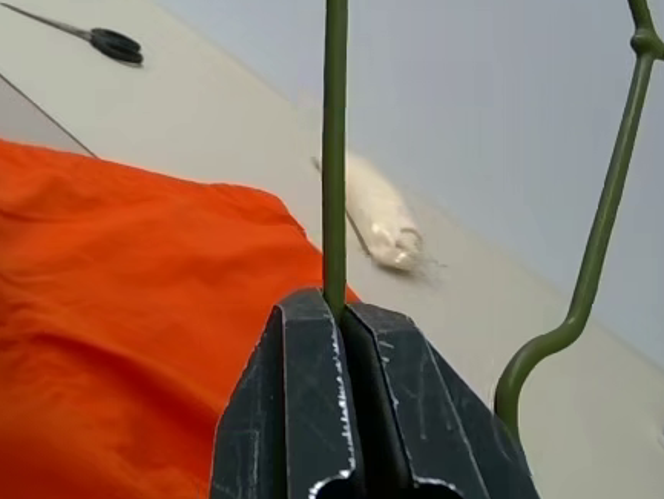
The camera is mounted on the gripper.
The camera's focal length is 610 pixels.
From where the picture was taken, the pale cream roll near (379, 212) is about 55.4 cm away.
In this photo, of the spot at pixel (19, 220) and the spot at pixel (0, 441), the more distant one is the spot at pixel (19, 220).
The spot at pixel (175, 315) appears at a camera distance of 30.6 cm.
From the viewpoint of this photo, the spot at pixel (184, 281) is 33.4 cm away.
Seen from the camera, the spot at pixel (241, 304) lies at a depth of 34.4 cm.
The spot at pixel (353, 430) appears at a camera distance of 6.2 cm.
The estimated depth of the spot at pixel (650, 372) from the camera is 64.5 cm.
